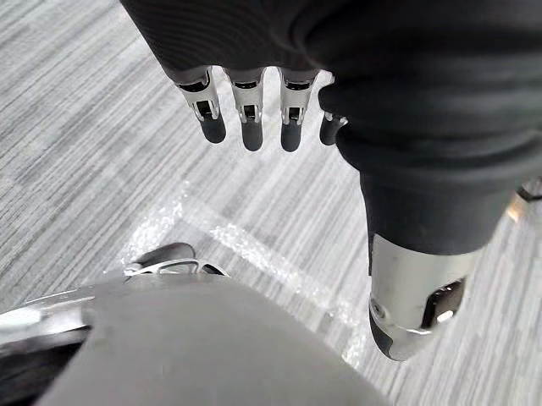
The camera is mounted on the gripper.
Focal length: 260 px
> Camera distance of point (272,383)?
109 mm
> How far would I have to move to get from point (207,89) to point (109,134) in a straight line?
538 mm
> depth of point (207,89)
128 mm
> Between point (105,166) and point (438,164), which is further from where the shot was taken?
Point (105,166)
